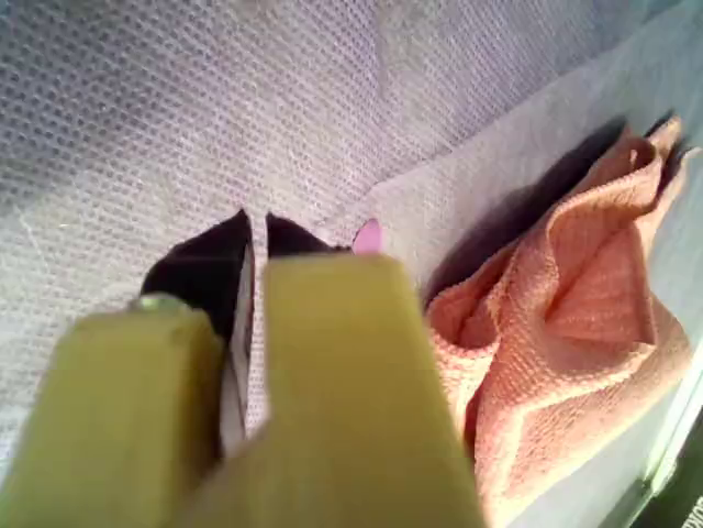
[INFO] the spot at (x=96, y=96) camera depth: 3.2 in
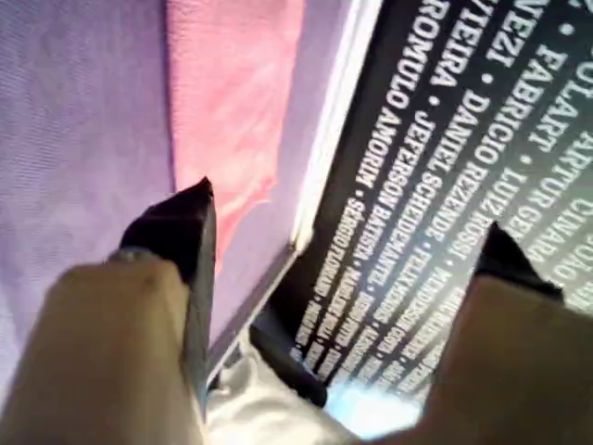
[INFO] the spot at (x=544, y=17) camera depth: 18.6 in
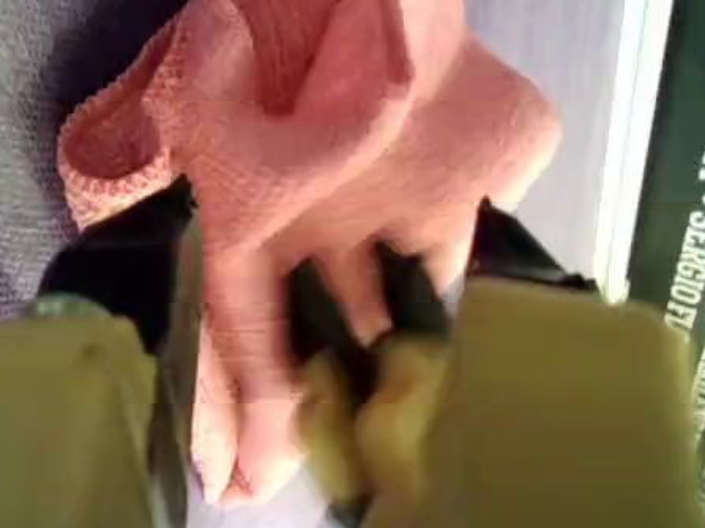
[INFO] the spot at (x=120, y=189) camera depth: 5.2 in
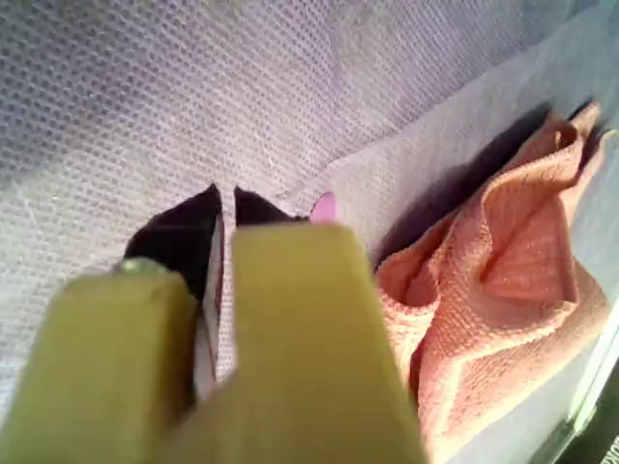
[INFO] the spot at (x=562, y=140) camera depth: 7.8 in
